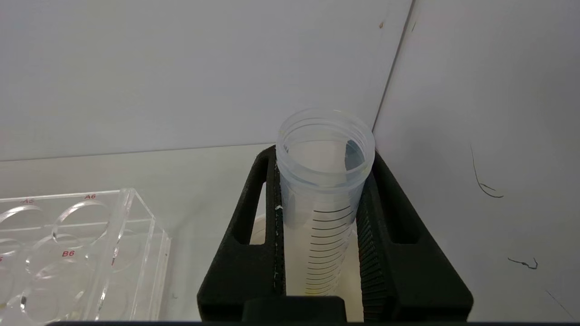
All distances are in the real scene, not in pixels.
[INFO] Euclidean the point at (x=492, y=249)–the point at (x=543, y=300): 3.1 centimetres.
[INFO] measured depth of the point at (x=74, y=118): 25.8 centimetres.
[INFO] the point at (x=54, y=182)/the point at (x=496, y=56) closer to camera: The point at (x=496, y=56).
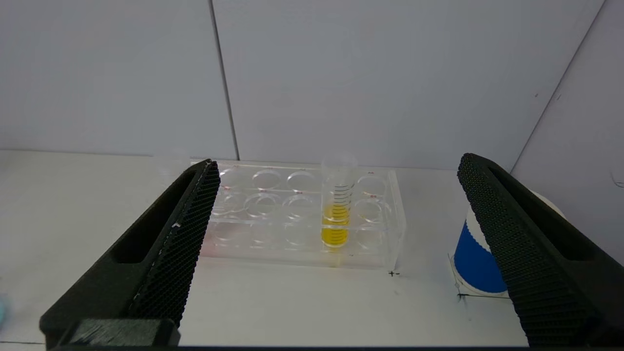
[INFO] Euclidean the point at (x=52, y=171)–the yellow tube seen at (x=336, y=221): 42.0 centimetres.
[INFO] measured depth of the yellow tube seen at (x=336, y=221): 29.0 centimetres.
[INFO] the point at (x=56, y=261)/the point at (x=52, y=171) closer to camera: The point at (x=56, y=261).
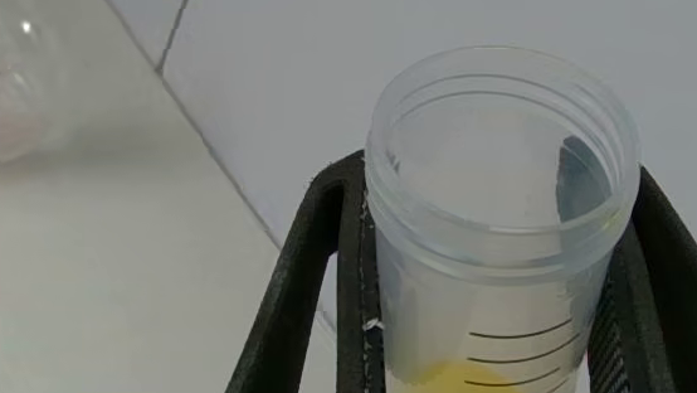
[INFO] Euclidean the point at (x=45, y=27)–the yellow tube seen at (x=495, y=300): 51.3 centimetres.
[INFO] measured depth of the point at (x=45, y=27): 55.0 centimetres.
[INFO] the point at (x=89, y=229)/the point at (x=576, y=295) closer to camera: The point at (x=576, y=295).
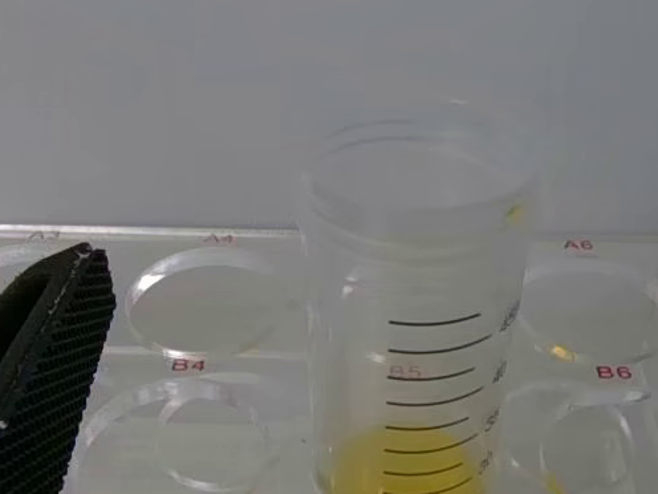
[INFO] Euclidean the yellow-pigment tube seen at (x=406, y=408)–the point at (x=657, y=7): 18.7 centimetres.
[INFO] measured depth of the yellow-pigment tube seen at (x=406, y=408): 11.0 centimetres.
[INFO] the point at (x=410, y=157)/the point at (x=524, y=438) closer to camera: The point at (x=524, y=438).
